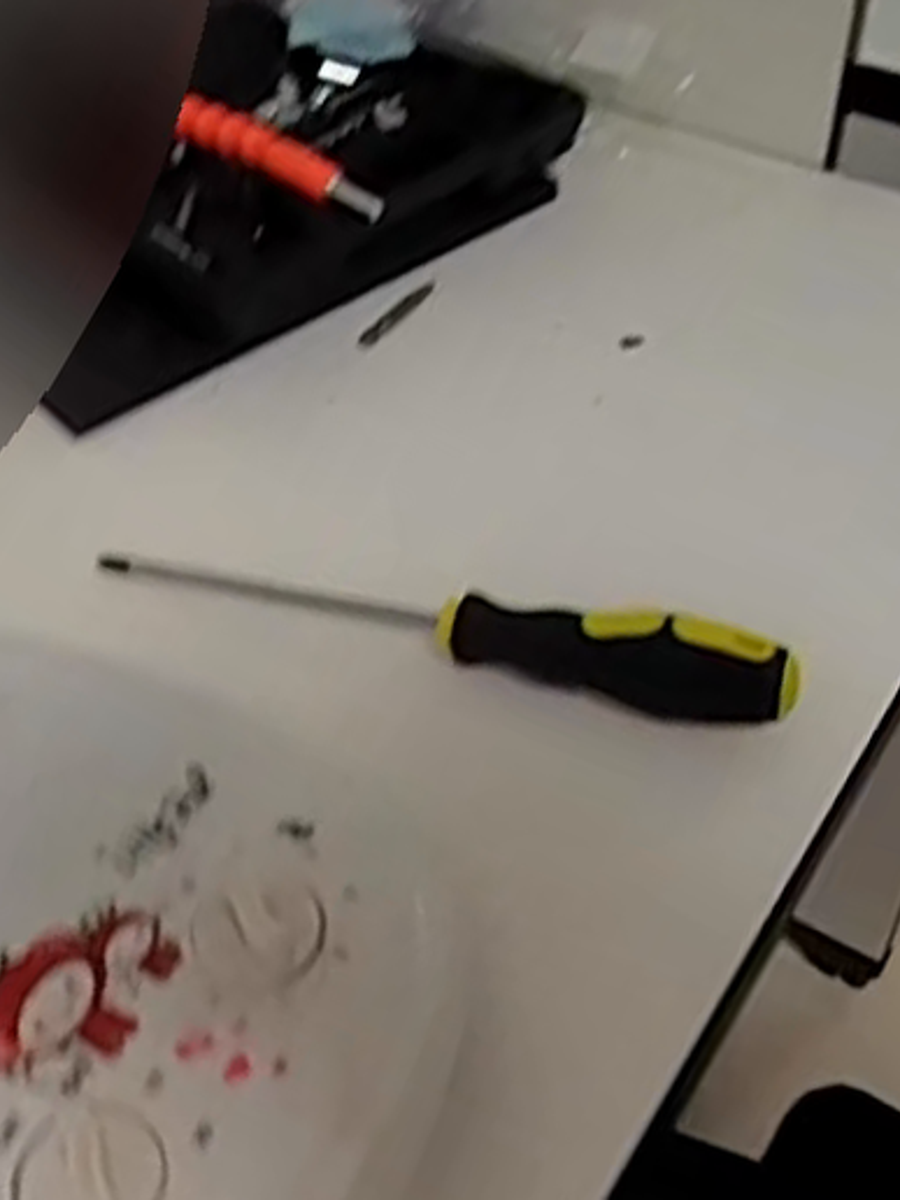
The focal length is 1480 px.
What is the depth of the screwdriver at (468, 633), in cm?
46.1
